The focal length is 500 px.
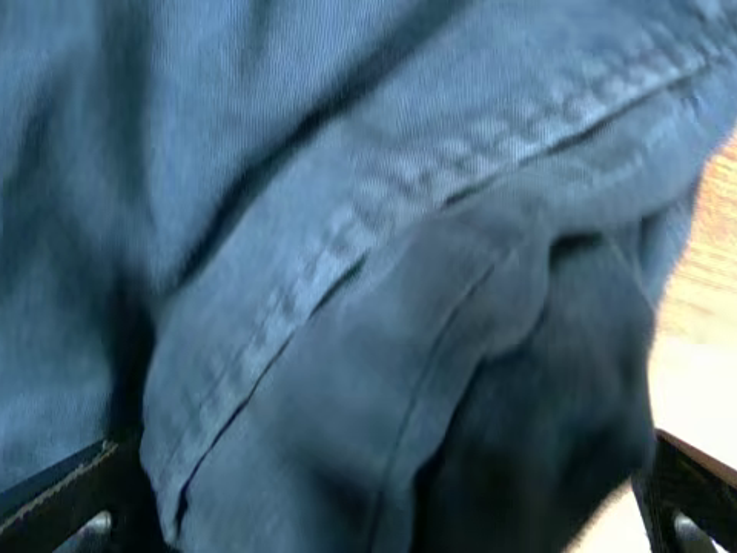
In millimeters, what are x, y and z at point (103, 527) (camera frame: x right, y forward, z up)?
(-45, 87, -43)

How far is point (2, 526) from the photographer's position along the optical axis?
66 mm

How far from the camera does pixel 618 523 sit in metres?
0.16

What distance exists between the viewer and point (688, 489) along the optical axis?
0.08 m

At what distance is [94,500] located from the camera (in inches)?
3.23

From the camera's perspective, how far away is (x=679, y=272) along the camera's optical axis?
0.17 metres

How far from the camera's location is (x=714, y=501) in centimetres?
7.0

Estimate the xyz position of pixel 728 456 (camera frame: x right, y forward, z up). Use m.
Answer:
(0.125, 0.164, -0.063)

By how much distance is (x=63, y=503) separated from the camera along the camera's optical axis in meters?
0.08

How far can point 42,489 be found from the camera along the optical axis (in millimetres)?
74

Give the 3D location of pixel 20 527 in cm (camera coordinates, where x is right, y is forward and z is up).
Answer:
(-4.7, 6.9, -3.4)

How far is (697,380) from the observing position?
0.544 ft
